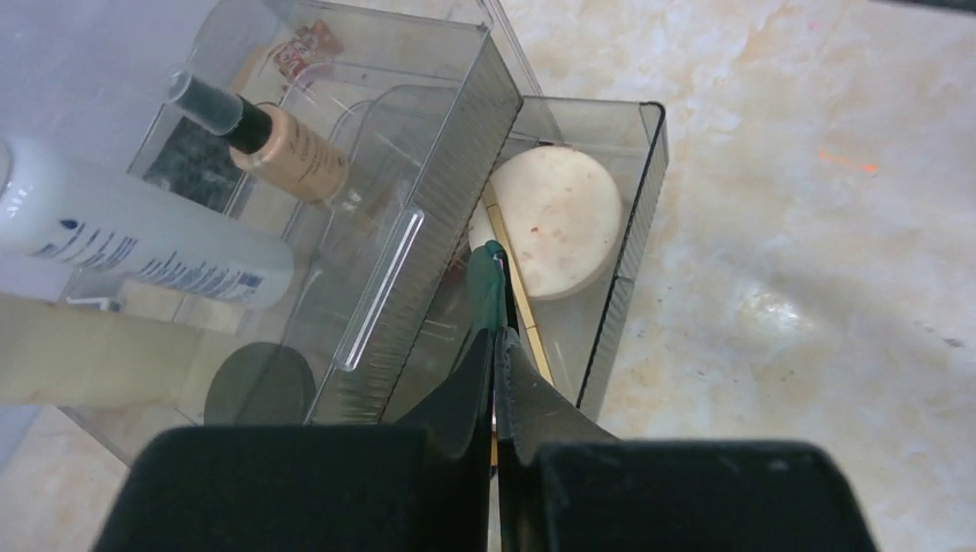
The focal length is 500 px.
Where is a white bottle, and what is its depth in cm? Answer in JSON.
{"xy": [86, 217], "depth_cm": 18.6}
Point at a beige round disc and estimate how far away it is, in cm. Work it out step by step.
Position in the image: (561, 204)
Edges: (509, 235), (621, 199)
Size in the image = √((621 − 509)² + (235 − 199)²) = 118 px
Real size ≈ 6.4 cm
Distance from the camera = focal length × real size ÷ size in the image = 500 × 6.4 ÷ 118 = 27.1 cm
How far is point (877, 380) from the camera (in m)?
0.261
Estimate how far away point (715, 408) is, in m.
0.286
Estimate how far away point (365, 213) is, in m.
0.299
